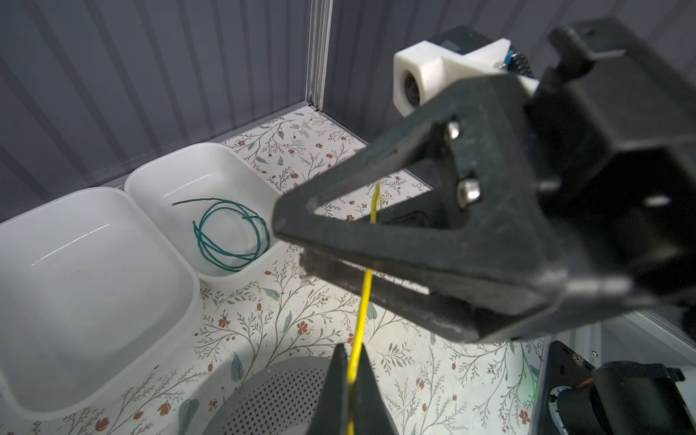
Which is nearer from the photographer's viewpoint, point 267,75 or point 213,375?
point 213,375

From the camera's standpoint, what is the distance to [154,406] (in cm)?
27.1

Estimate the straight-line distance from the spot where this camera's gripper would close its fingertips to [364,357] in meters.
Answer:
0.01

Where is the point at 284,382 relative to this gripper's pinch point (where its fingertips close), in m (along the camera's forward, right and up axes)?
(0.158, -0.065, -0.108)

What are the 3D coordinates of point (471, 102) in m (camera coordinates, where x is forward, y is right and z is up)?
(0.076, 0.038, 0.034)

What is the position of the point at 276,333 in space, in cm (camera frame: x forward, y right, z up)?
(33.7, -10.0, -15.0)

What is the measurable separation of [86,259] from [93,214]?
59 mm

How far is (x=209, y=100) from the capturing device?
1.673 feet

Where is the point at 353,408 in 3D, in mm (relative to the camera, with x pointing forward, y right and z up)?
(66, 1, -48)

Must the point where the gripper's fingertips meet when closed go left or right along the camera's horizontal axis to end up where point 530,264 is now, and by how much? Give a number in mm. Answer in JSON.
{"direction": "right", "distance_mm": 39}

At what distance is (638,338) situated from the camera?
0.45m

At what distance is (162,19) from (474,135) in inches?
20.57

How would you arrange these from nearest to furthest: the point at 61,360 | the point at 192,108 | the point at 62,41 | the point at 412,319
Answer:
the point at 412,319, the point at 61,360, the point at 62,41, the point at 192,108

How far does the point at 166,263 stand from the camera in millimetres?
361

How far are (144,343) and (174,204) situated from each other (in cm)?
20.9

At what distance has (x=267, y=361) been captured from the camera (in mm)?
317

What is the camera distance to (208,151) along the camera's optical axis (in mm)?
436

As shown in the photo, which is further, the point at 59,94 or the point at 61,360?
the point at 59,94

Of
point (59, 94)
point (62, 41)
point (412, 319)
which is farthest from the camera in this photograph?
point (59, 94)

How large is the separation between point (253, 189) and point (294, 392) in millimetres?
308

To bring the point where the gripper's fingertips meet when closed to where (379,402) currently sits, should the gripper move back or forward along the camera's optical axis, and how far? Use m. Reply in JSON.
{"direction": "back", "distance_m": 0.027}

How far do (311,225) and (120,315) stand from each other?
37.9cm

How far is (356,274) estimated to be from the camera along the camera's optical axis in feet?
0.35

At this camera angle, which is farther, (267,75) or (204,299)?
(267,75)

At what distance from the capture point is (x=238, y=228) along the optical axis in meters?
0.42

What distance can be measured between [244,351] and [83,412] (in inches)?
6.28

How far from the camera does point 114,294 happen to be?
32.3cm
